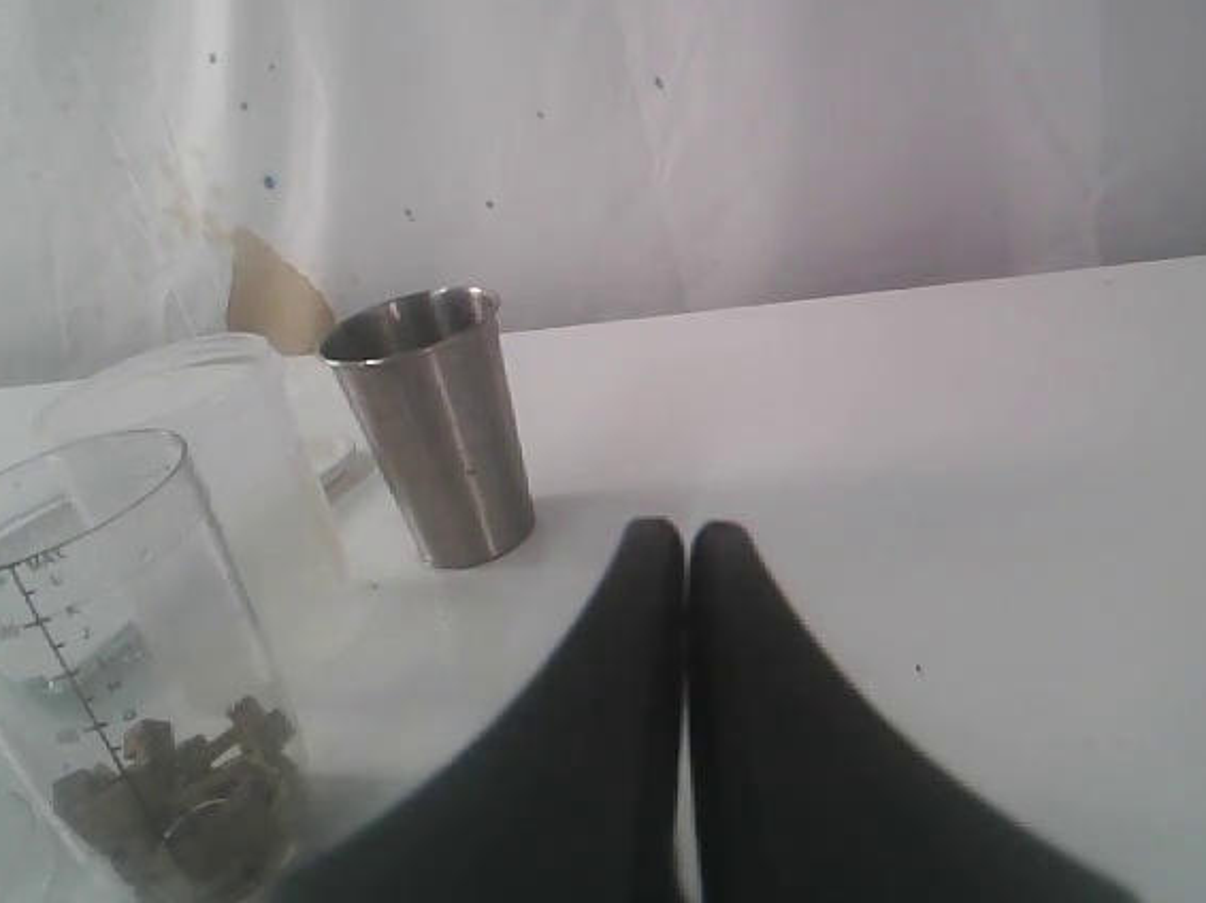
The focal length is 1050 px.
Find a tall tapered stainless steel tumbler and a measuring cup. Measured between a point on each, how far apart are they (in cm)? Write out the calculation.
Tall tapered stainless steel tumbler: pixel (414, 360), depth ~ 46.4 cm
Measuring cup: pixel (212, 390), depth ~ 43.9 cm
Offset across the image ~ 7.8 cm
Depth offset = 46.4 - 43.9 = 2.5 cm
Distance = sqrt(offset across the image**2 + depth offset**2) = sqrt(7.8**2 + 2.5**2) = 8.2 cm
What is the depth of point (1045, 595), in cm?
41.9
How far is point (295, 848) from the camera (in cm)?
37.5
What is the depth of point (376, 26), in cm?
79.1
